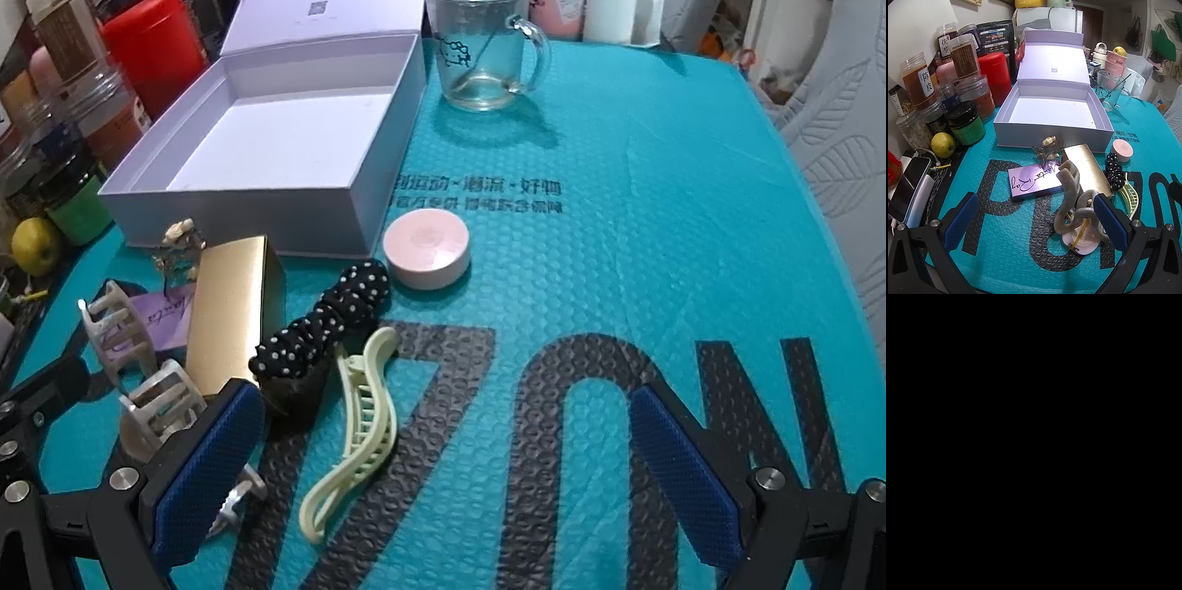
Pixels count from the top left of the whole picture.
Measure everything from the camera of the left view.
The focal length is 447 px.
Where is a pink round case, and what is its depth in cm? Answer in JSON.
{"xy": [428, 249], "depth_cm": 25.0}
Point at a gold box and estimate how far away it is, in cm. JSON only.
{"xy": [233, 314], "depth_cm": 21.0}
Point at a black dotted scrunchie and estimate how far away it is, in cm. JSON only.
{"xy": [326, 322], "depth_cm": 21.0}
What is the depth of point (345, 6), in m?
0.39
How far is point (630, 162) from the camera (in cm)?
31.9
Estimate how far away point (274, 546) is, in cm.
16.4
